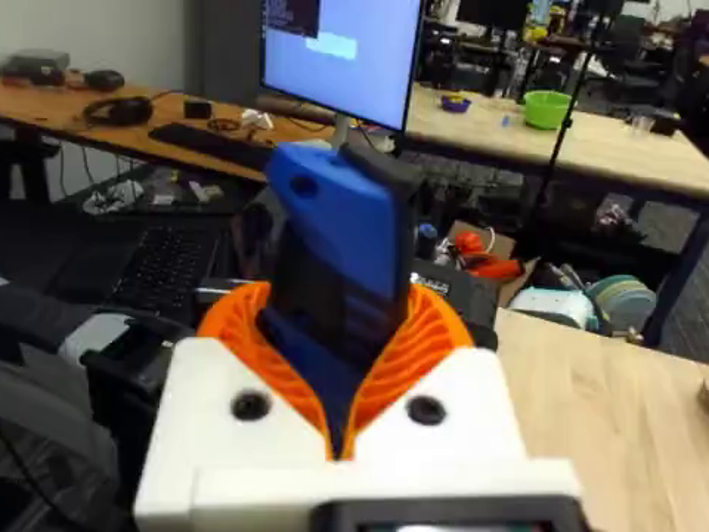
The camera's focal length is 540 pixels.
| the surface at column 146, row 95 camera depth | 203 cm. |
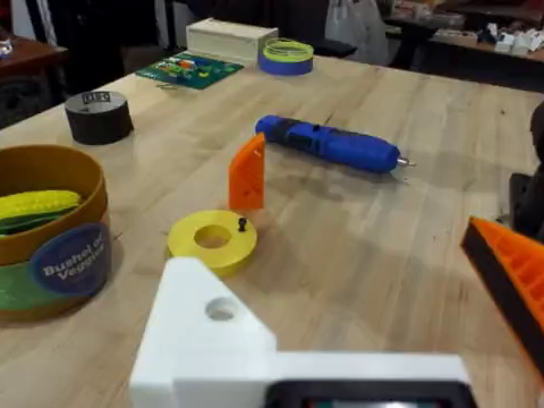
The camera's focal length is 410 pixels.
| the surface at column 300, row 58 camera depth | 86 cm. |
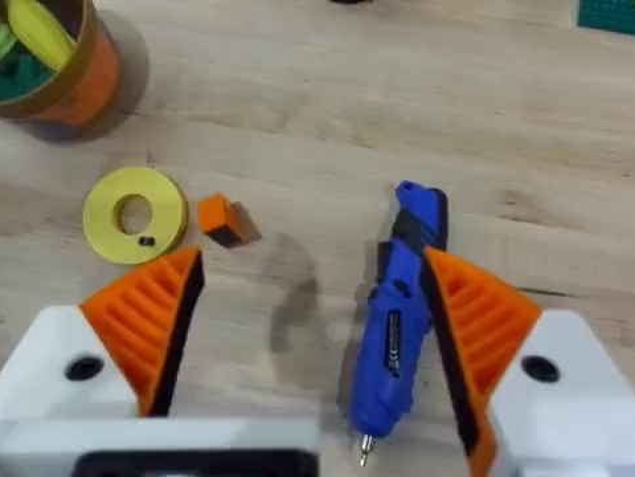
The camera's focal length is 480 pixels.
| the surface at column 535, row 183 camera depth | 44 cm. |
